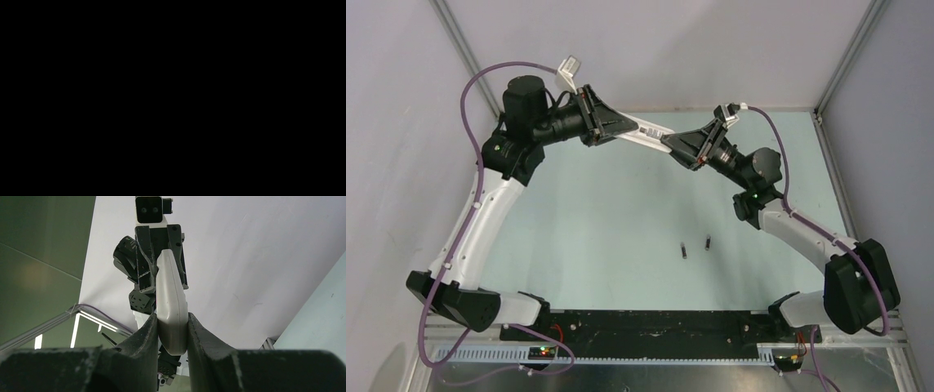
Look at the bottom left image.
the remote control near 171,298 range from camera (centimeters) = 13.2
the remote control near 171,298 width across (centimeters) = 2.5
